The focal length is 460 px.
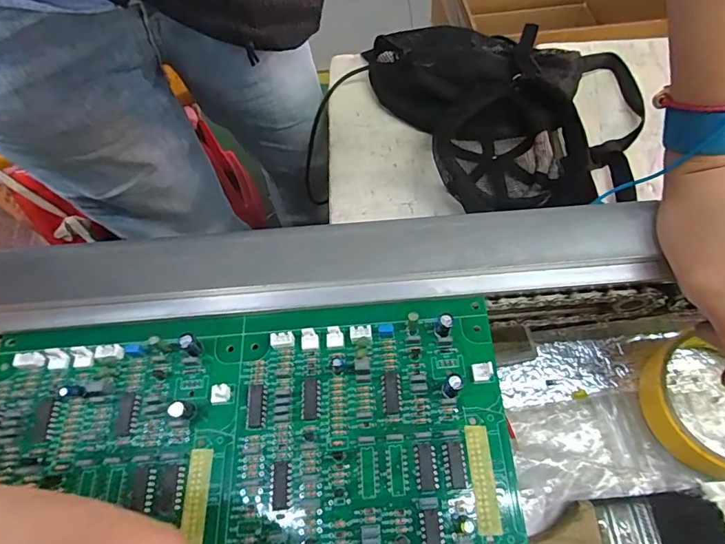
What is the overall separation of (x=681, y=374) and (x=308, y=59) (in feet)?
1.781

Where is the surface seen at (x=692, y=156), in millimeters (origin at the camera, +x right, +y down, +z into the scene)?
(156, -54, 205)

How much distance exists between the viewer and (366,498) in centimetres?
19.6

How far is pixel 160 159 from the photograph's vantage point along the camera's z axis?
1.745 ft

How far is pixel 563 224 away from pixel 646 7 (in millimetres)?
963

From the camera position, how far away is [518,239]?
233 millimetres

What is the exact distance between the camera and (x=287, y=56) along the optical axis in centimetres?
54.8

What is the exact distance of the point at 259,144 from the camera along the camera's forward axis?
0.692 metres

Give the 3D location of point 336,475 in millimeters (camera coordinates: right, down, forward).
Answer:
(-11, 89, 201)

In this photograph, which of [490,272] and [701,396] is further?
[701,396]

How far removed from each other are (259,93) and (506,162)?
30.8 centimetres

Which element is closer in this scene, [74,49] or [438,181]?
[74,49]

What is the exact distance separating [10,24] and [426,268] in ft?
1.130

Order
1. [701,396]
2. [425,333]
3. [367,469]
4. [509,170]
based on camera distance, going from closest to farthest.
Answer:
1. [367,469]
2. [425,333]
3. [701,396]
4. [509,170]

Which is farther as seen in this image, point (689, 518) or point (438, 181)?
point (438, 181)

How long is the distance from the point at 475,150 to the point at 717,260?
0.415 m

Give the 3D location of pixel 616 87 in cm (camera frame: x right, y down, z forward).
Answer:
(35.7, -26.0, 61.9)

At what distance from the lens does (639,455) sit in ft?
0.881

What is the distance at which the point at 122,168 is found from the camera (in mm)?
498

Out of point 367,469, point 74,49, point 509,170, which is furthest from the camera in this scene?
point 509,170

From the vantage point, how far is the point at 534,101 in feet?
1.806

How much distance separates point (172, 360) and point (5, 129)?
301mm

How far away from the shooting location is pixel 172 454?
212 mm
